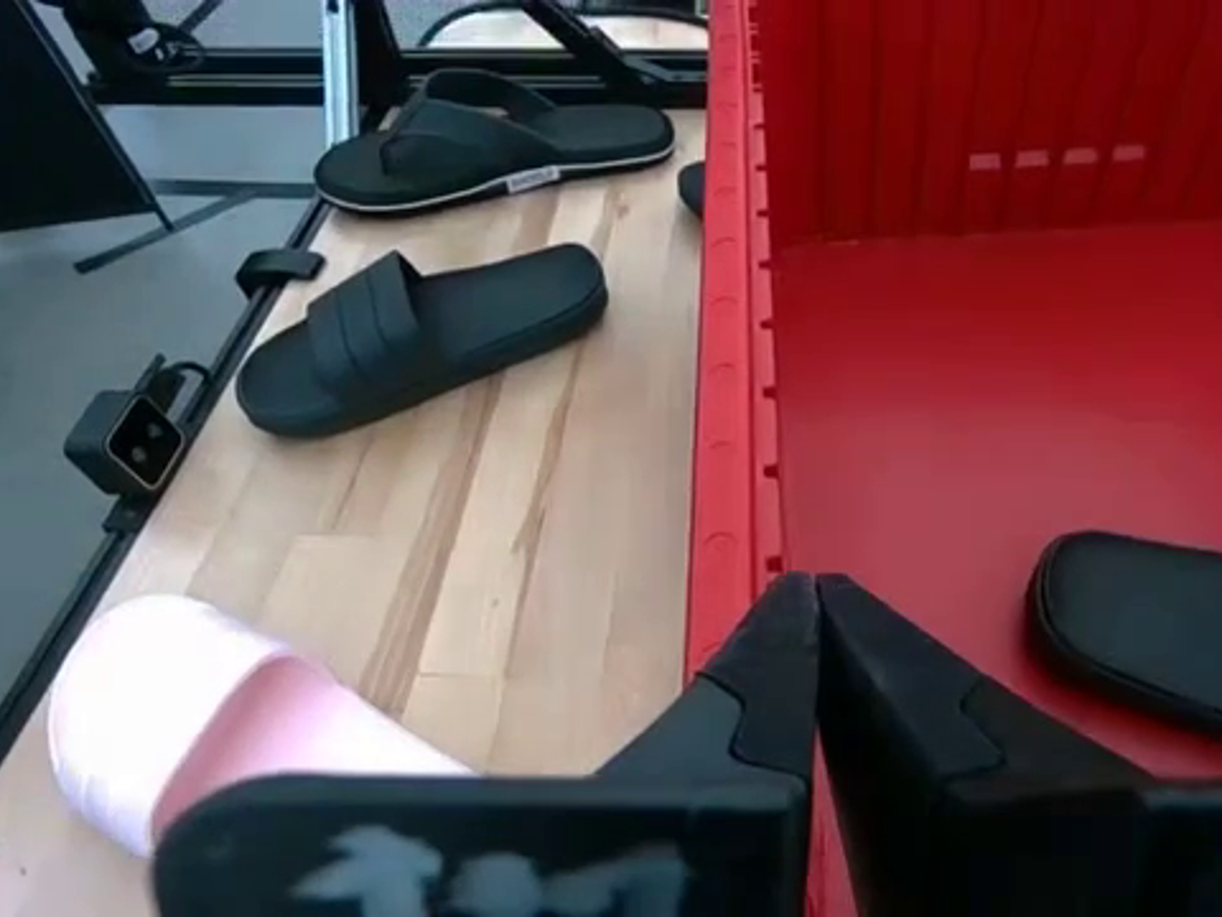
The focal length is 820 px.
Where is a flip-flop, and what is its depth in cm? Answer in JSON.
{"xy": [456, 154], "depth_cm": 62.1}
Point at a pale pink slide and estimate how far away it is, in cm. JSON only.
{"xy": [192, 709], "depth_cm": 34.2}
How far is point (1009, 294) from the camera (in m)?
0.56
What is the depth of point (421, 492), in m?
0.48
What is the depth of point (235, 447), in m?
0.51
